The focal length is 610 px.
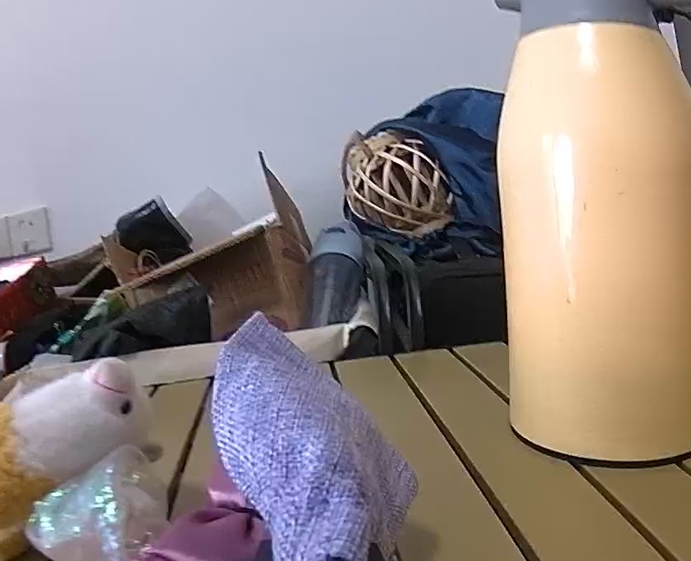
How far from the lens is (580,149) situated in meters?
0.31

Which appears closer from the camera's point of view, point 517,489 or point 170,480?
point 517,489

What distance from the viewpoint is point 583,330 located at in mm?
320

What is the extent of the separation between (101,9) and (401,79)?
0.62 meters

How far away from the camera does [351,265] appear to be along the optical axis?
0.79 m

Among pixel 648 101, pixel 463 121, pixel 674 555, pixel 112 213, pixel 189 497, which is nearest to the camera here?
pixel 674 555

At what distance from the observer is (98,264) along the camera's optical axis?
1031mm

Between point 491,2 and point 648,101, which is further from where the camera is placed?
point 491,2

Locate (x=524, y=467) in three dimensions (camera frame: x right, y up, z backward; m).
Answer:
(0.105, -0.105, -0.330)

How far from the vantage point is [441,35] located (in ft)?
3.86

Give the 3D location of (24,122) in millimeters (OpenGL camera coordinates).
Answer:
(-635, 351, -1093)

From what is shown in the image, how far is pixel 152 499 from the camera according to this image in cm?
25.6

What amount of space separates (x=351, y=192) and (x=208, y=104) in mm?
338

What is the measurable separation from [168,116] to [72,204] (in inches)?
10.05

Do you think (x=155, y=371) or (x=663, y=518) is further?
(x=155, y=371)

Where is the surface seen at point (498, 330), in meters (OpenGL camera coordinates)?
(0.180, -0.056, -0.705)

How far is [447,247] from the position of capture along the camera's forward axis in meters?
1.00

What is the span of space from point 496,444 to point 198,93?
3.204 ft

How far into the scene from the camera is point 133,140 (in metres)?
1.13

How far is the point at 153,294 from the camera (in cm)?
79.1

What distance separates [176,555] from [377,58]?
113.7 centimetres

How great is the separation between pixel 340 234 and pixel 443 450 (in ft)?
1.61

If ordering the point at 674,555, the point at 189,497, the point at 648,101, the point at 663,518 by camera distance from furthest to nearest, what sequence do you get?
1. the point at 189,497
2. the point at 648,101
3. the point at 663,518
4. the point at 674,555
